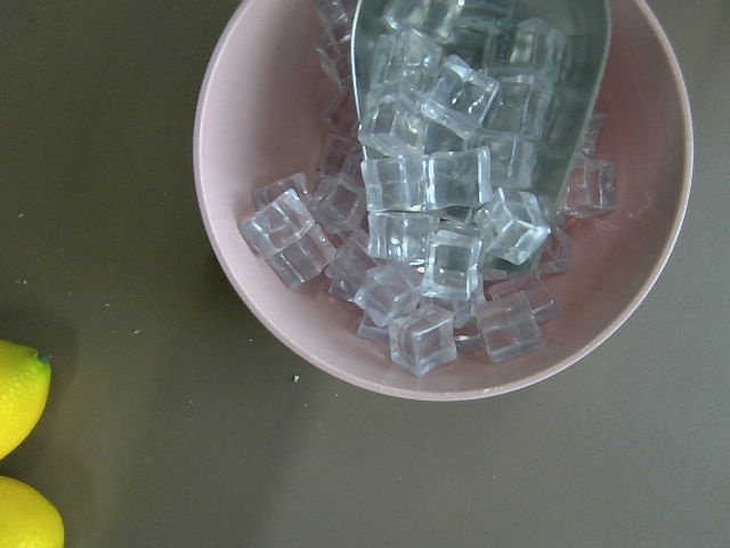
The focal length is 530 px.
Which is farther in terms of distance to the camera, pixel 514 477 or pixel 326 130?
pixel 514 477

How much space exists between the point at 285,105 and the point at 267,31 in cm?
4.3

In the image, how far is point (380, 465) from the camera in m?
0.314

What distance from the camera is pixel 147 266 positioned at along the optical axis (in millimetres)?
315

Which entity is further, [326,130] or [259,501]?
[259,501]

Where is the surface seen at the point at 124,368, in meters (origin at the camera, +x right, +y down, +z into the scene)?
(-0.145, 0.058, 0.316)

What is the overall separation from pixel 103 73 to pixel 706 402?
1.330 ft

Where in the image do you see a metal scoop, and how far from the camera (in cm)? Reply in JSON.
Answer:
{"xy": [572, 69], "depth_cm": 21.5}

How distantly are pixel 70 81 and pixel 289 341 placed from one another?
0.226 metres

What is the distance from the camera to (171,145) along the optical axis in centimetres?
31.3

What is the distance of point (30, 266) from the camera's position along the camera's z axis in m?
0.316

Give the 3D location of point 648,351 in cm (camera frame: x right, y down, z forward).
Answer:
(16.5, 4.6, 30.8)

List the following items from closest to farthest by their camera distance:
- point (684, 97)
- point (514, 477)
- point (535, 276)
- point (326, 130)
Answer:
point (684, 97) < point (535, 276) < point (326, 130) < point (514, 477)

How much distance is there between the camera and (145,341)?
0.316 m

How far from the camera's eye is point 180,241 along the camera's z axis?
12.36 inches

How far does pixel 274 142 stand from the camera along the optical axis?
269mm

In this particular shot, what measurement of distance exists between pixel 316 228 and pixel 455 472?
17.0 cm

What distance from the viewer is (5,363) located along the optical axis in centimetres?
27.7
